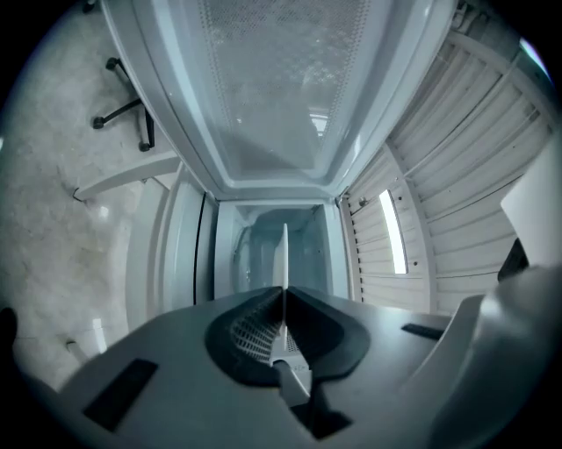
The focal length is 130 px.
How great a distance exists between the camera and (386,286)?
4.680 feet

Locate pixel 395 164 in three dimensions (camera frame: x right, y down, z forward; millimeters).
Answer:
(1263, -640, 1149)

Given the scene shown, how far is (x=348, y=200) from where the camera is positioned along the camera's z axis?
2.437 meters

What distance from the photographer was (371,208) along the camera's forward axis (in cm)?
182.4

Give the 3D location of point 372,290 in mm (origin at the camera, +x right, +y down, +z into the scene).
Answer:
(1398, 1084, 1687)

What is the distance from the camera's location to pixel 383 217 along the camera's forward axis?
5.164 ft

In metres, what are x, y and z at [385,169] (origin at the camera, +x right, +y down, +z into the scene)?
(1.389, -0.704, 1.470)

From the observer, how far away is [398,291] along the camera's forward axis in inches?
48.03

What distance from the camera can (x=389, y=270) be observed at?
55.80 inches

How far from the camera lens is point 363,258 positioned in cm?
200.1

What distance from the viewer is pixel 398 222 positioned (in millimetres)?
1087

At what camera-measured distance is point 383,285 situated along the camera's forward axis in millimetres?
1491
